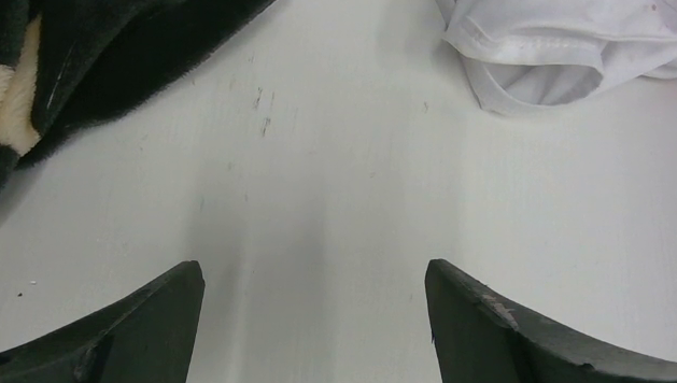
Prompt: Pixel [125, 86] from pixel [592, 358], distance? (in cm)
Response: 21.8 cm

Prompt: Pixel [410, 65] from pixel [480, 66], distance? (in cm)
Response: 3.8 cm

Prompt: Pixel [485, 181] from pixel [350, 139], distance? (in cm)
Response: 7.8 cm

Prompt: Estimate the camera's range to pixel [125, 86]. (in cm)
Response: 21.9 cm

